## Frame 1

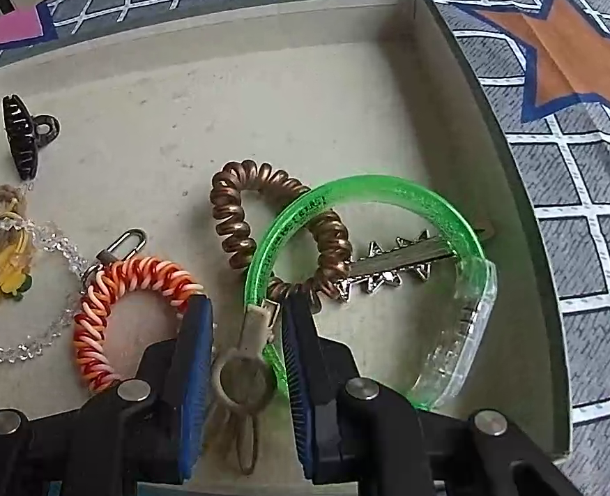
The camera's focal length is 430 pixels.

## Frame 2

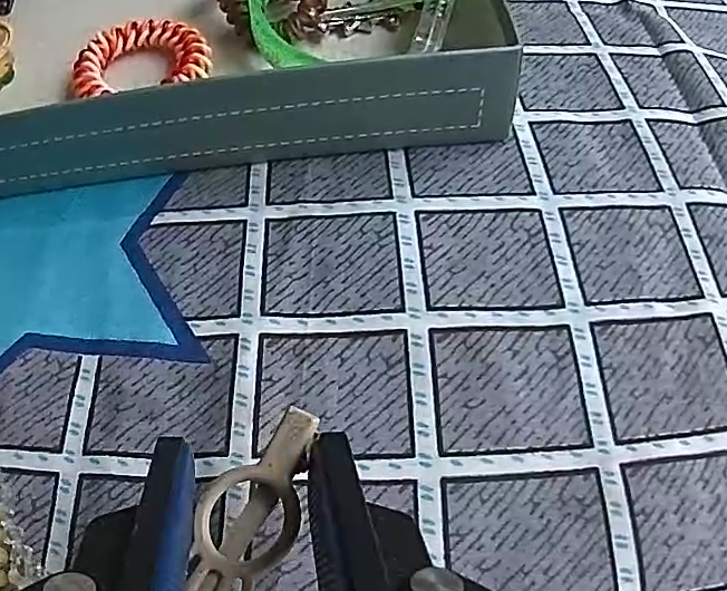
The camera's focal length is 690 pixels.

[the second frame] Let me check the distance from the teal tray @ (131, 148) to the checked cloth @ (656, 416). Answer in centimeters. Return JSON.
{"answer_cm": 16.6}

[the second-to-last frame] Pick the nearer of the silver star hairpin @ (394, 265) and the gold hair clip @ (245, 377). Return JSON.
{"answer": "gold hair clip"}

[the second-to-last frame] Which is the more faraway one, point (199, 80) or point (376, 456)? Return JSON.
{"answer": "point (199, 80)"}

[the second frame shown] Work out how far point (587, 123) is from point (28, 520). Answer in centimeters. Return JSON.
{"answer_cm": 20.6}

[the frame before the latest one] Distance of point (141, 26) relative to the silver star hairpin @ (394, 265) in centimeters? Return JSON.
{"answer_cm": 17.6}

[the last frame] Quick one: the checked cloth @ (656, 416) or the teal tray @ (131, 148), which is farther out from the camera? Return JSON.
{"answer": "teal tray"}

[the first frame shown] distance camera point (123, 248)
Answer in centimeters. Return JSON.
{"answer_cm": 15.9}

